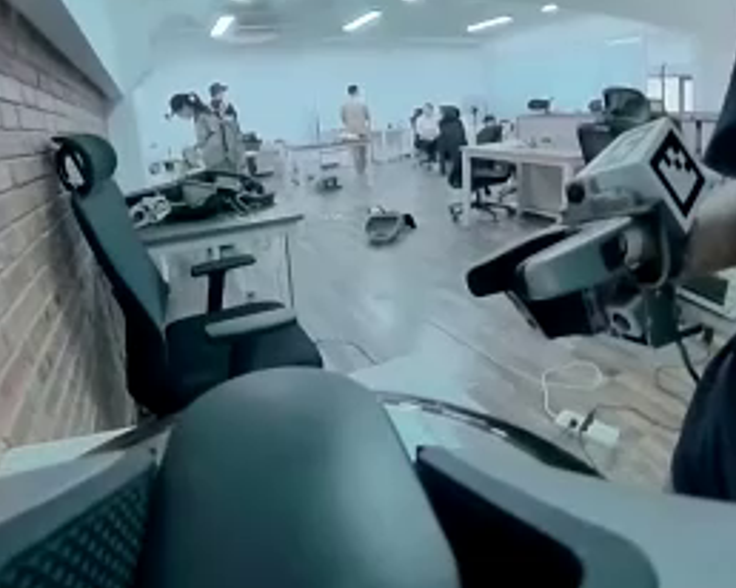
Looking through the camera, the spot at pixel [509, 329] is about 2428 mm away.
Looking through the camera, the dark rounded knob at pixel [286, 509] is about 91 mm away.
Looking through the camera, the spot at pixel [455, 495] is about 99 mm away.
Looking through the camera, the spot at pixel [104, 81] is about 1608 mm away.
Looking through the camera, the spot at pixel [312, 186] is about 5394 mm away.
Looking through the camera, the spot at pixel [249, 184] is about 1907 mm away.
